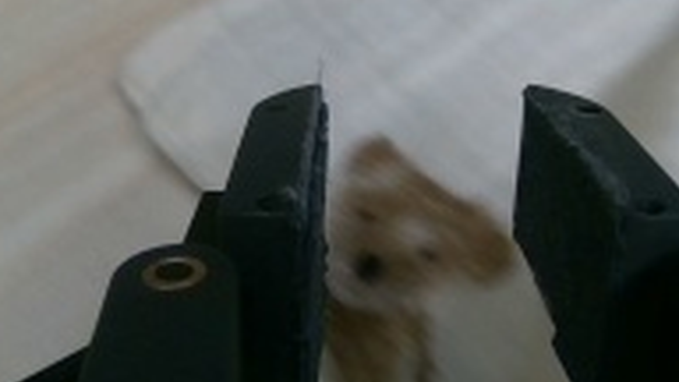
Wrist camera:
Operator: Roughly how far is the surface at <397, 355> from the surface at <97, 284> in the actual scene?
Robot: Just about 5.7 cm.
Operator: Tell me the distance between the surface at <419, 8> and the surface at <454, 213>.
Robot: Looks like 4.7 cm.
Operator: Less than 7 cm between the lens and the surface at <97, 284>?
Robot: Nope
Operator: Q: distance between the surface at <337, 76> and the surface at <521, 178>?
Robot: That's roughly 6.1 cm.
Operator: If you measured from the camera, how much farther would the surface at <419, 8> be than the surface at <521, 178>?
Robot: Close to 5.6 cm.
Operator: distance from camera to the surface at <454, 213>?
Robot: Somewhere near 15.2 cm.
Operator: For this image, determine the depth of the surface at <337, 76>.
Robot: It's 16.1 cm away.
